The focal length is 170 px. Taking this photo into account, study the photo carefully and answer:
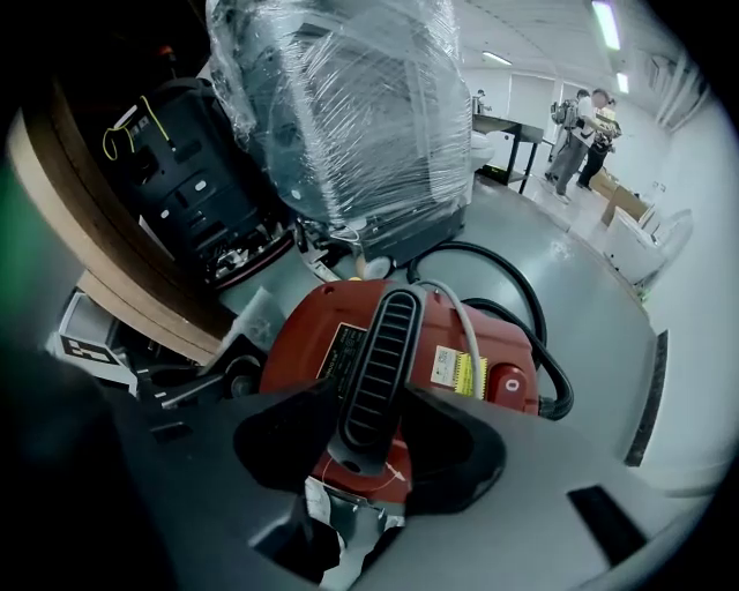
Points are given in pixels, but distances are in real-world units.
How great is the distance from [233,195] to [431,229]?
0.861 m

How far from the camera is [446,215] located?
2.014 feet

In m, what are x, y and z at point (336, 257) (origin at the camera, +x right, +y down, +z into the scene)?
(-0.160, -0.177, 0.781)

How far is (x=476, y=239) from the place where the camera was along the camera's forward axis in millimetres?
764

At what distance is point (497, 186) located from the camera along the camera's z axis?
3.564 feet

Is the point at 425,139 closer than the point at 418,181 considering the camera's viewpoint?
Yes

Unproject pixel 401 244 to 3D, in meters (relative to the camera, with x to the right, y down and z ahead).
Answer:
(0.107, -0.188, 0.606)

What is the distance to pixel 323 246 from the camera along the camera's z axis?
2.267 feet

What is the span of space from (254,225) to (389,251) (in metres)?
0.685

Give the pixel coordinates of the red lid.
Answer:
(313,336)

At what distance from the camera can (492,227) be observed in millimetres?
807

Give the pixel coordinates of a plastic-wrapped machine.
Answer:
(348, 117)

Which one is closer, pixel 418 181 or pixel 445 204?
pixel 418 181

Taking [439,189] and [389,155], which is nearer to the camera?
[389,155]

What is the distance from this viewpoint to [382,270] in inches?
25.82

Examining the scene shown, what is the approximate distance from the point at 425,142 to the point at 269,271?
0.876 m

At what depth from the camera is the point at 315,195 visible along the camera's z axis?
407 mm

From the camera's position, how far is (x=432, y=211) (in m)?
0.564

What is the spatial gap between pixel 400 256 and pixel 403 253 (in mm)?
19
